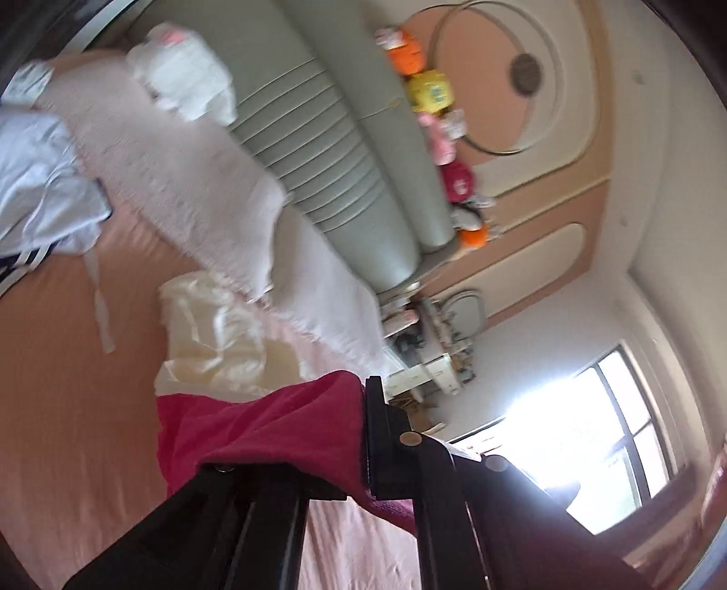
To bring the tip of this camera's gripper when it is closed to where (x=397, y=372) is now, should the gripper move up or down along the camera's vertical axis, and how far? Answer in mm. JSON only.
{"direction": "down", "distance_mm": 349}

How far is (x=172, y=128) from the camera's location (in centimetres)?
39.3

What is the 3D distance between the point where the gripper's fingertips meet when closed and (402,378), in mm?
1674

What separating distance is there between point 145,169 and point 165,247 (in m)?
0.153

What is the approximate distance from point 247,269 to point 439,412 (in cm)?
214.2

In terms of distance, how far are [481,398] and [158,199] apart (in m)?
2.463

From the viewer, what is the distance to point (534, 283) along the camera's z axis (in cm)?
201.8

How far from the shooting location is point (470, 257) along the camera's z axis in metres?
1.579

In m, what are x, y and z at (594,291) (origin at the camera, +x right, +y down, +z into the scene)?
(2.355, -0.173, 2.080)

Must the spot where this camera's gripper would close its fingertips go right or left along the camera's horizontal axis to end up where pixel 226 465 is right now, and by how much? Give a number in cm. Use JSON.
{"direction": "left", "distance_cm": 3.8}

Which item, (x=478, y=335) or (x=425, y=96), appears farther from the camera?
(x=478, y=335)

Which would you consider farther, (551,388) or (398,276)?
(551,388)

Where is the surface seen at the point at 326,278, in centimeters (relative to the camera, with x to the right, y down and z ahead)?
(-9.8, -9.1, 85.0)

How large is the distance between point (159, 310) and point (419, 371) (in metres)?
1.547

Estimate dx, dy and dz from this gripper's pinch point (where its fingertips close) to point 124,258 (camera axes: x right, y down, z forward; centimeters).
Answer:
(-33.1, -10.7, 15.8)

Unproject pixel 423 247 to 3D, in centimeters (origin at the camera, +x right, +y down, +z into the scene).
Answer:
(30.1, -28.6, 126.5)

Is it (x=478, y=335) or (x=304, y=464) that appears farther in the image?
(x=478, y=335)

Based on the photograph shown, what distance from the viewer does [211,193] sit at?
1.561 ft

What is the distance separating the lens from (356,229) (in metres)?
1.001

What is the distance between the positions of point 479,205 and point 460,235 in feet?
0.576

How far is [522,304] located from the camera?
2218mm

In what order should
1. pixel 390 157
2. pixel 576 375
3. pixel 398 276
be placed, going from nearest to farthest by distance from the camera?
pixel 390 157 → pixel 398 276 → pixel 576 375

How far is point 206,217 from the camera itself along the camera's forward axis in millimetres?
458

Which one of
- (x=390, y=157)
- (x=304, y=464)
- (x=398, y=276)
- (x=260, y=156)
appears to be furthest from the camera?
(x=398, y=276)

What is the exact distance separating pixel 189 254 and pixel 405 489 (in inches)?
19.84

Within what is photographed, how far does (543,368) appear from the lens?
205.4cm

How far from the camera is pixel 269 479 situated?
6.2cm
